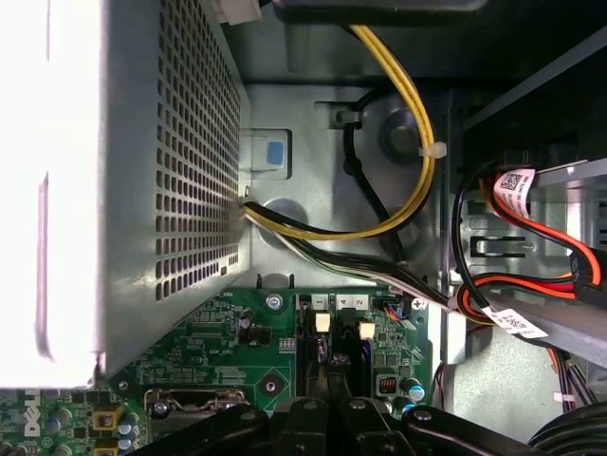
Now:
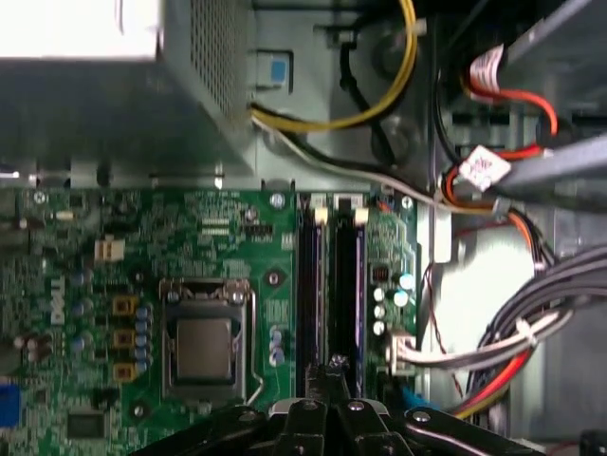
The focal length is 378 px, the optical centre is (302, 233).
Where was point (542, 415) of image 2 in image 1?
out of view
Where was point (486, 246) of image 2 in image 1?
[502, 342]
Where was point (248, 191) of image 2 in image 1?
[242, 290]
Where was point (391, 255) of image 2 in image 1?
[399, 360]
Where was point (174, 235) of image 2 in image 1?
[161, 339]
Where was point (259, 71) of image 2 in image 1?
[254, 154]
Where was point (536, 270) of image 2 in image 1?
[565, 401]
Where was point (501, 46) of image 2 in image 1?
[532, 169]
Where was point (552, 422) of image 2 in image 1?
out of view
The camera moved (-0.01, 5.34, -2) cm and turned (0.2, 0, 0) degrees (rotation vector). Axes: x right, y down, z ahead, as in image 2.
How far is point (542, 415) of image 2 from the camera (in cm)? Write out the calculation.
Match in image 1: out of view, so can't triangulate
Depth by eye ≈ 22.9 cm
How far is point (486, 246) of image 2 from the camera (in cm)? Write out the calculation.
Match in image 1: (502, 342)
Lens distortion: small
With the camera's turn undone = (502, 342) rotated by (-0.2, 0, 0) degrees = (502, 343)
Parallax in y = 343 − 246 = 97 px
Pixels from centre = 343 − 233 = 110 px
Depth = (focal length × move down − pixels from centre × move ahead) / parallax = (378 × 5.34 − 110 × (-2)) / 97 = (2018.52 − (-220)) / 97 = 2238.52 / 97 = 23.1 cm
